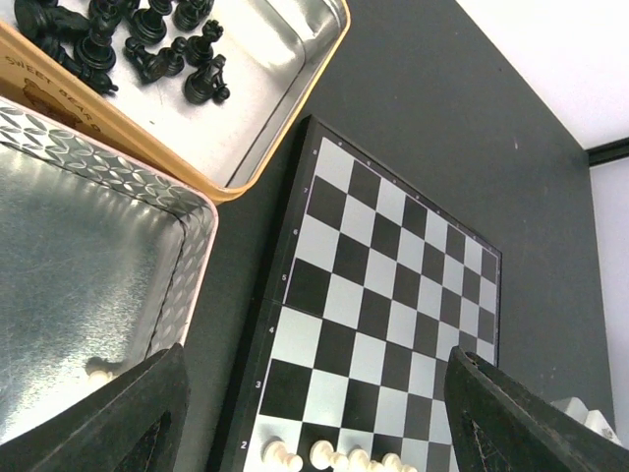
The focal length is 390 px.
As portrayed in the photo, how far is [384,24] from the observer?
391mm

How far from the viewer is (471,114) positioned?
18.67 inches

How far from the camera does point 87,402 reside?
0.064 m

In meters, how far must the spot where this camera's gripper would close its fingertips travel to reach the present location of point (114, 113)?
0.135

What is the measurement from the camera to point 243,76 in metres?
0.267

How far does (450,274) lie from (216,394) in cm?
23.5

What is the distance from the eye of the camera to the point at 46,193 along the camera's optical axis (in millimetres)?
183

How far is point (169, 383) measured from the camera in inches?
3.32

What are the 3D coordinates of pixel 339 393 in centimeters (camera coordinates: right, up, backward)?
(1.6, -10.2, -25.3)

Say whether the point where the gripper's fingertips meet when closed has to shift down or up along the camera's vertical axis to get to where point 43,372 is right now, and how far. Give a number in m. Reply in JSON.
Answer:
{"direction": "down", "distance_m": 0.026}

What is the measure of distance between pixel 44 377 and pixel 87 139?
107mm

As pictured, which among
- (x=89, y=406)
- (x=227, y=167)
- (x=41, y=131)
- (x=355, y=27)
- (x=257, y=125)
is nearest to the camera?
(x=89, y=406)

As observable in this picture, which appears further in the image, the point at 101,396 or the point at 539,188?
the point at 539,188

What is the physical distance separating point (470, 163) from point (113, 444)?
0.458m

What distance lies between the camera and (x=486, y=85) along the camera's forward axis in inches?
20.40

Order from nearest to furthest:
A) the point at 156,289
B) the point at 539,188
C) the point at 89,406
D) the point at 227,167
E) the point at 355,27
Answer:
the point at 89,406 < the point at 156,289 < the point at 227,167 < the point at 355,27 < the point at 539,188

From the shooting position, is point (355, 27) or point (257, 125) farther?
point (355, 27)

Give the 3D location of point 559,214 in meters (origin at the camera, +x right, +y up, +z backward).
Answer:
(0.386, 0.038, -0.606)

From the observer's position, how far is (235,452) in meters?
0.205

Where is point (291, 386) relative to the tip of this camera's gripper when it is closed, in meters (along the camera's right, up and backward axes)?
(-0.015, -0.056, -0.137)

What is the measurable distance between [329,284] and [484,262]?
8.40 inches

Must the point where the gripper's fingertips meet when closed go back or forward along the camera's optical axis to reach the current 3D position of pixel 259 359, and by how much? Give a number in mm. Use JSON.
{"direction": "forward", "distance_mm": 128}

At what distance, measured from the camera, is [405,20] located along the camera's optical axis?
418mm

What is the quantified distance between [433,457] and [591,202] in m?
0.647

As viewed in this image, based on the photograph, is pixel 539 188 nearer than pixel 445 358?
No

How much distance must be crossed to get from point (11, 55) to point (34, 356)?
0.126 m

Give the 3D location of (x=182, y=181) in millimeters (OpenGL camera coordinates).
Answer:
(-63, 27, -182)
